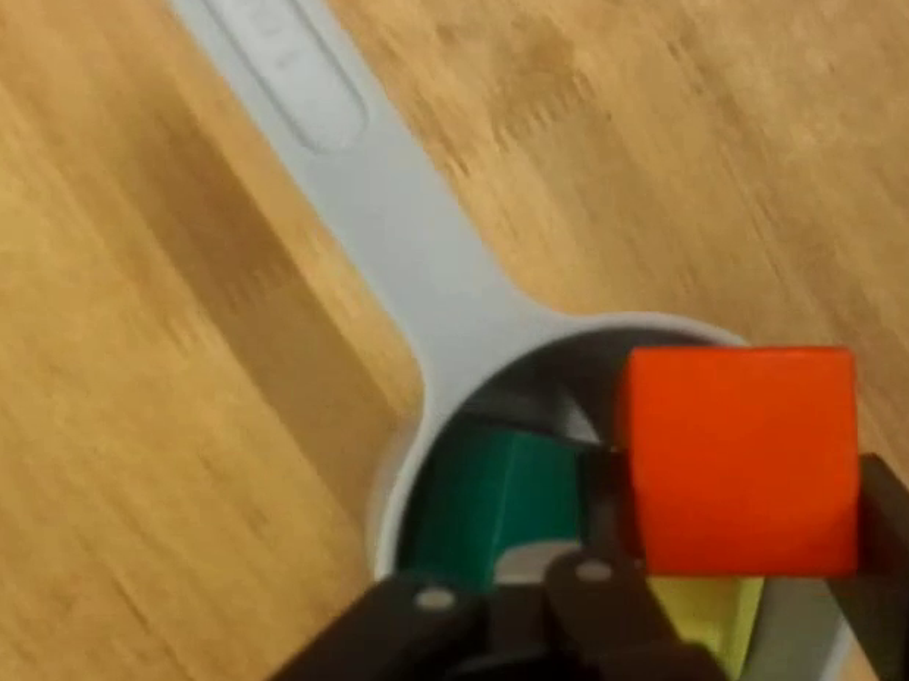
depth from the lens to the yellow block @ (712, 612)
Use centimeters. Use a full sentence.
Along the camera's viewing axis, the yellow block @ (712, 612) is 17.8cm out.

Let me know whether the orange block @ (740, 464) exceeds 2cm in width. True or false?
true

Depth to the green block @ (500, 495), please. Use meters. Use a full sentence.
In this image, the depth of the green block @ (500, 495) is roughly 0.175m.

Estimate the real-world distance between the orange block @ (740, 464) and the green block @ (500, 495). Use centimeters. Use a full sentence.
The green block @ (500, 495) lies at a distance from the orange block @ (740, 464) of about 4.4cm.

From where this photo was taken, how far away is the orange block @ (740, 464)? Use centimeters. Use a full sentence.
In this image, the depth of the orange block @ (740, 464) is roughly 14.9cm.

